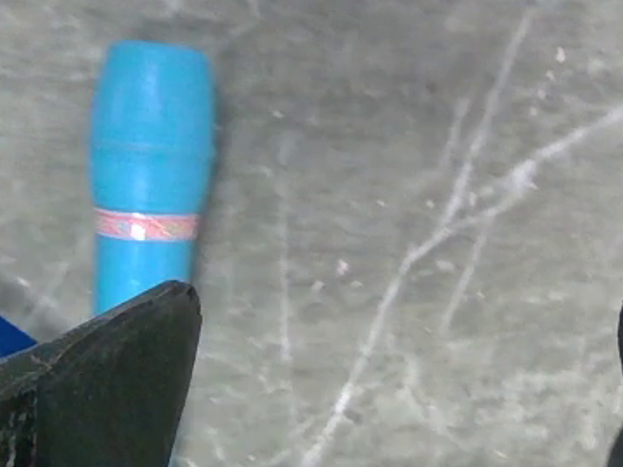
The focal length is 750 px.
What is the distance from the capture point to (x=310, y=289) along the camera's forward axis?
1.089 ft

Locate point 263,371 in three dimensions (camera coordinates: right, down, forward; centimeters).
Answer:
(-1.9, 5.9, 33.2)

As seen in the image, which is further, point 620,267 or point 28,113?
point 620,267

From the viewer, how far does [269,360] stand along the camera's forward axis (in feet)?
1.088

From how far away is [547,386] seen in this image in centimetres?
35.5

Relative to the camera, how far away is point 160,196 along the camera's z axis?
28.0 centimetres

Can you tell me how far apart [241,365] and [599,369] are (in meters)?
0.176

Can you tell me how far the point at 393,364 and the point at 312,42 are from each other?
0.147m

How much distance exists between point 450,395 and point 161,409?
0.767ft

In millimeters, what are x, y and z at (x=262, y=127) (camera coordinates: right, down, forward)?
(-20, -45, 322)

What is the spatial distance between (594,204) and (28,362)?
0.987ft

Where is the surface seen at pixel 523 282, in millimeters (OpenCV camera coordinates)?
(102, 24, 348)

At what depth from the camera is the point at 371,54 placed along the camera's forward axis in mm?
327

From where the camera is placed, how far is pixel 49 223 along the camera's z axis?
0.313 meters

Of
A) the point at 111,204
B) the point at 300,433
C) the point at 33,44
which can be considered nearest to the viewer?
the point at 111,204

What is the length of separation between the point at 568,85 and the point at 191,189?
18.4cm

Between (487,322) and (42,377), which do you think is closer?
(42,377)

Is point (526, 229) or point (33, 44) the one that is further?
point (526, 229)

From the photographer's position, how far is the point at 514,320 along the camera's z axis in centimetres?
34.9

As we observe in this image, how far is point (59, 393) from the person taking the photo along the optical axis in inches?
4.02

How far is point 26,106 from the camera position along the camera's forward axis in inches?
12.12

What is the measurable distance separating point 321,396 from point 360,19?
0.548 ft

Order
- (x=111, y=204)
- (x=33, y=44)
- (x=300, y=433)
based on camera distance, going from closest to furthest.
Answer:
(x=111, y=204) < (x=33, y=44) < (x=300, y=433)
